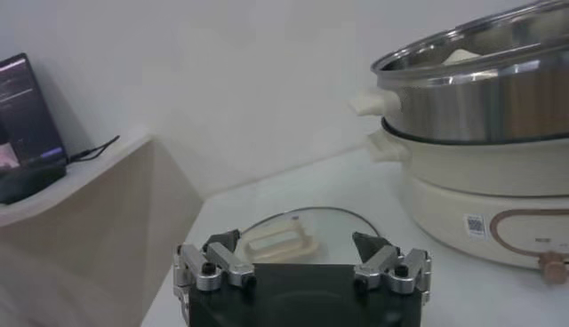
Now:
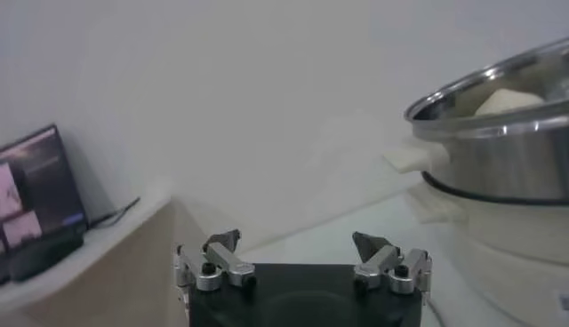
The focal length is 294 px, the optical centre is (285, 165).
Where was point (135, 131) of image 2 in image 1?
[113, 68]
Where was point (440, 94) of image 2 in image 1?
[407, 51]
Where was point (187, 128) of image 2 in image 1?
[166, 68]
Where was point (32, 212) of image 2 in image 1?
[7, 145]
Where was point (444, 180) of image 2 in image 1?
[395, 126]
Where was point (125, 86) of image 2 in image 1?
[102, 19]
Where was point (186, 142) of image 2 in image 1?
[165, 83]
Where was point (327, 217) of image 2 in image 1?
[299, 163]
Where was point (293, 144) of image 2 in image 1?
[271, 91]
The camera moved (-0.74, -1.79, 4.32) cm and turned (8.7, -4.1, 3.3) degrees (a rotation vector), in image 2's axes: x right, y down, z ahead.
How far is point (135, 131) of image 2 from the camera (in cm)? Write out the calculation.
In image 1: (113, 68)
Lens distortion: small
With the camera's turn undone = (113, 68) rotated by (-8.7, 4.1, -3.3) degrees = (142, 127)
Parallax in x = 142 - 135 = 7 px, too small to triangulate
Estimated depth: about 66.0 cm
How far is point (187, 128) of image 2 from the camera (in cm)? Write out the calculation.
In image 1: (166, 68)
Lens distortion: small
With the camera's turn undone = (166, 68) rotated by (-8.7, 4.1, -3.3) degrees = (190, 123)
Parallax in y = 123 - 128 = -5 px, too small to triangulate
Estimated depth: about 64.7 cm
